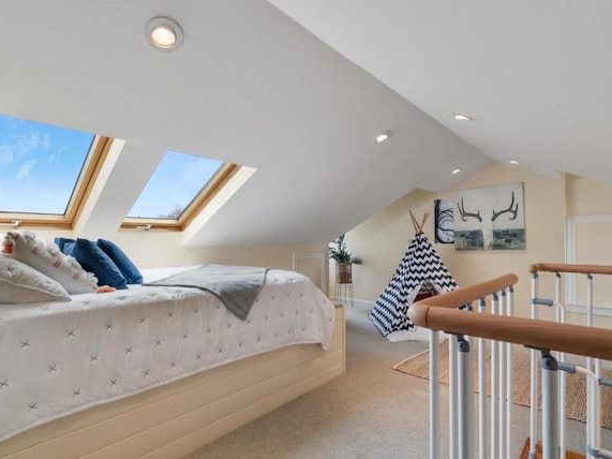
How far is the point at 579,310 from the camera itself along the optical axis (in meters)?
3.62

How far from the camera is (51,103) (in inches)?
68.5

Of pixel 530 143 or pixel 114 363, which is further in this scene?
pixel 530 143

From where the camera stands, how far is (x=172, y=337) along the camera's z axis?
69.8 inches

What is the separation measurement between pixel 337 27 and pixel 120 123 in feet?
4.48

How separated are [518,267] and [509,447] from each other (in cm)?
342

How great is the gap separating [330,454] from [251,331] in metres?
0.79

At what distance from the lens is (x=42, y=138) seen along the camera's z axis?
2.24 metres

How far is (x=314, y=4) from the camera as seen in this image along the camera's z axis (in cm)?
123

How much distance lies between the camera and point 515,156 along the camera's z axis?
3.15 m

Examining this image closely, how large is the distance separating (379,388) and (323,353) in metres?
0.50

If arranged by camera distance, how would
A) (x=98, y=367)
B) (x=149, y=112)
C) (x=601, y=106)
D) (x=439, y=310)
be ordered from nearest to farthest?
(x=439, y=310) < (x=601, y=106) < (x=98, y=367) < (x=149, y=112)

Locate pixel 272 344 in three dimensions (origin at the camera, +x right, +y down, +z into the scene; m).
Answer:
(-0.22, 0.76, 2.26)

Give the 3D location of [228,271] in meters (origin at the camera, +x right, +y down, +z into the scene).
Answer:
(-0.61, 0.33, 2.71)

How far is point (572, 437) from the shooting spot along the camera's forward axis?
203 cm

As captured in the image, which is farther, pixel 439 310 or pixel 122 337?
pixel 122 337

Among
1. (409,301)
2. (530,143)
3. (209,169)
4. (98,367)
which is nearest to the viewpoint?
(98,367)

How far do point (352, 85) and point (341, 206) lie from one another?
75.8 inches

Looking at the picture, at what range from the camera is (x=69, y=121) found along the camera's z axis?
1881 millimetres

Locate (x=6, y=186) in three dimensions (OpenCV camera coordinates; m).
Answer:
(-1.99, -0.29, 2.29)

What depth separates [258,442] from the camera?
1949mm

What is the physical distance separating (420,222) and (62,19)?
4.52m

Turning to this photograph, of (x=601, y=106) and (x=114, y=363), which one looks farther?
(x=114, y=363)
